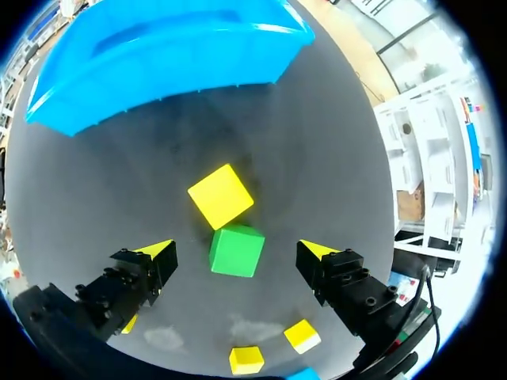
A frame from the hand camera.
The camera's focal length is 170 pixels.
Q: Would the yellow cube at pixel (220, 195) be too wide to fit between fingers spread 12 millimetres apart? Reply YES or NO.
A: YES
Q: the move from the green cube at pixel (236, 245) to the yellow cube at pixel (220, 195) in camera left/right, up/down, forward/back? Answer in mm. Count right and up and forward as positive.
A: (-9, 31, -1)
